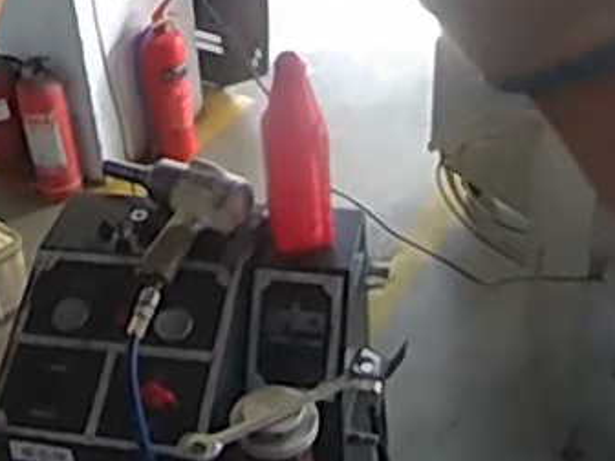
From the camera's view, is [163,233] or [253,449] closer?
[253,449]

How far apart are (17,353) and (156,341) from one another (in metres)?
0.191

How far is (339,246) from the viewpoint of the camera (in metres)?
1.426

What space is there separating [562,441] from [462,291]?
51.0 centimetres

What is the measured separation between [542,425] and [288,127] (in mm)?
1110

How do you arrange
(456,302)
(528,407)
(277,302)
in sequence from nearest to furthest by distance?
(277,302), (528,407), (456,302)

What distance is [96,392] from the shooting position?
4.417 ft

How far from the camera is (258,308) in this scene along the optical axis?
4.577 feet

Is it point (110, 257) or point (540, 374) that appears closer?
point (110, 257)

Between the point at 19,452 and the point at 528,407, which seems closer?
the point at 19,452

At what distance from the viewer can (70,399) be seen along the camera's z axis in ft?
4.443

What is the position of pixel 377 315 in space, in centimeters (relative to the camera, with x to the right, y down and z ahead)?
(18.0, 21.9, 291.7)

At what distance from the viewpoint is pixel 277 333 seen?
1386 mm

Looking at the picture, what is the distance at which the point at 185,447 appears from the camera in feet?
4.111

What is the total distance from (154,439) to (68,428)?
130mm

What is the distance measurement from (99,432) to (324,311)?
309mm

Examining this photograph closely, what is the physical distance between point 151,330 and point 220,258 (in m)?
0.129

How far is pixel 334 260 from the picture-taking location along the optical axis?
1.390m

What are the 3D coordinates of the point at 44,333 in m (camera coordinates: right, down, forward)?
(-0.330, 0.130, 1.386)

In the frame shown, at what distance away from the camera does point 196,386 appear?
4.326 ft

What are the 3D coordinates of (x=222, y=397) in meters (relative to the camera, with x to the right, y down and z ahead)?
(-0.101, 0.198, 1.324)

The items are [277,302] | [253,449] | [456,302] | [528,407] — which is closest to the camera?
[253,449]

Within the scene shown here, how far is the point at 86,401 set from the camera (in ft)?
4.427
